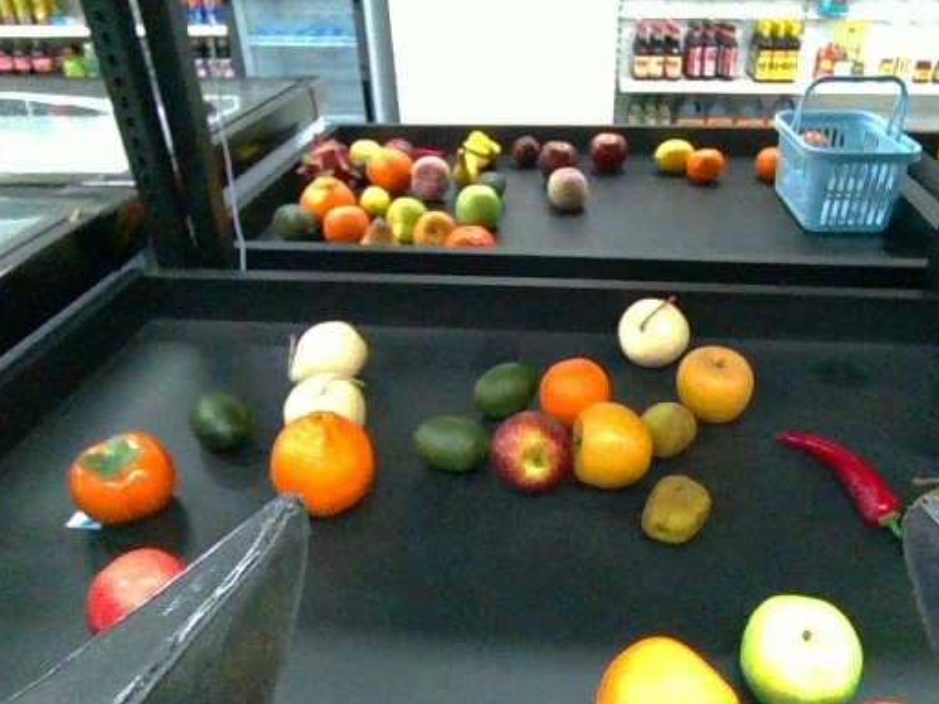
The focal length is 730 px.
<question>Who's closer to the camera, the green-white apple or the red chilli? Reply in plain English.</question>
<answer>Should be the green-white apple.</answer>
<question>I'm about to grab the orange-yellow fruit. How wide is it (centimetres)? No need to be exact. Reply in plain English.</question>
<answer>8 centimeters wide.</answer>
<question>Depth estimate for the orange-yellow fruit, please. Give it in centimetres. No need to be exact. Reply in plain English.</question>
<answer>I'd estimate 73 centimeters.</answer>
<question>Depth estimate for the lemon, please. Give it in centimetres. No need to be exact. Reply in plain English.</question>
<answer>Somewhere near 201 centimeters.</answer>
